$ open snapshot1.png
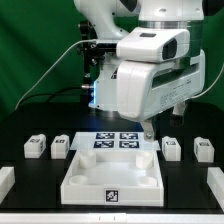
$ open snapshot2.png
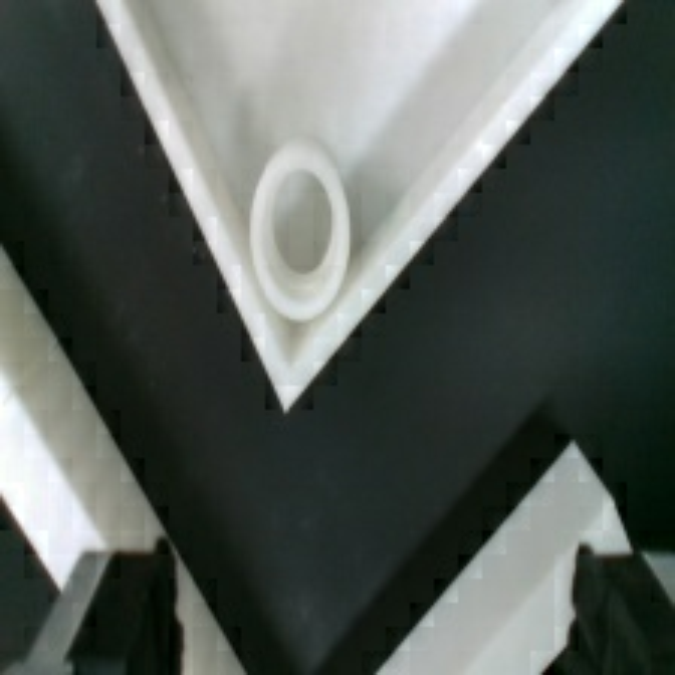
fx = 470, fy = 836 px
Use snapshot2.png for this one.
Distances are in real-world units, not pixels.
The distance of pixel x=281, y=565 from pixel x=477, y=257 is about 4 inches.
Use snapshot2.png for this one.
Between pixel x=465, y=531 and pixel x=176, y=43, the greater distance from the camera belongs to pixel x=465, y=531.
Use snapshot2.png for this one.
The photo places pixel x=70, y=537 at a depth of 7 inches.
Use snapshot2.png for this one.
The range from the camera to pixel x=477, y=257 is 7 inches.
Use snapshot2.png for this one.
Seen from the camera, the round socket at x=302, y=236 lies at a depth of 7 inches.
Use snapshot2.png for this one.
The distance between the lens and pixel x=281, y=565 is 8 inches.
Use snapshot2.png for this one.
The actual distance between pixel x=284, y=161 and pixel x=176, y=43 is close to 2 inches.
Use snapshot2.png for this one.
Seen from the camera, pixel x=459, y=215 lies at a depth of 7 inches.
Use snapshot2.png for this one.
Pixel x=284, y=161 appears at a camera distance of 6 inches.
